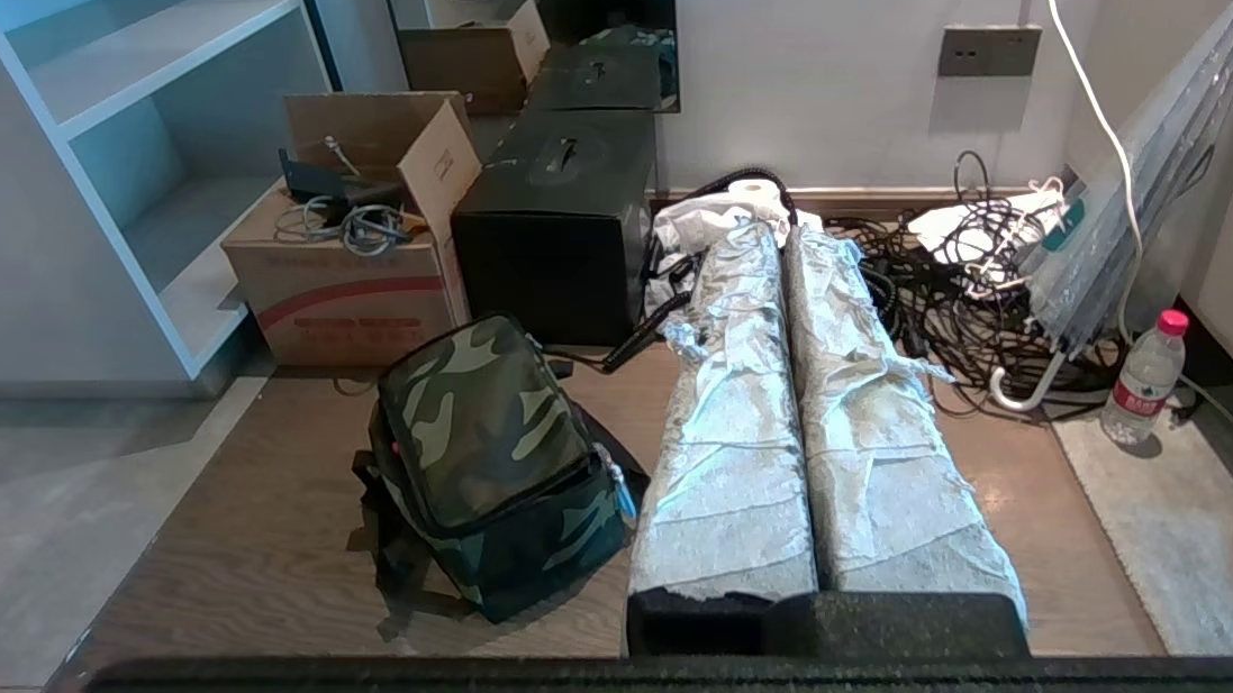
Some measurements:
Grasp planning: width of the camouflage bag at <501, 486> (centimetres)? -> Around 31.2 centimetres.
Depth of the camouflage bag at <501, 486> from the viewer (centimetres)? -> Around 75.0 centimetres.
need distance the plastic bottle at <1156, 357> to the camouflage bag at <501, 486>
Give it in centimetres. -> Around 81.0 centimetres.
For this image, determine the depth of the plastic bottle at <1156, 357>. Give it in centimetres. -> Around 92.2 centimetres.
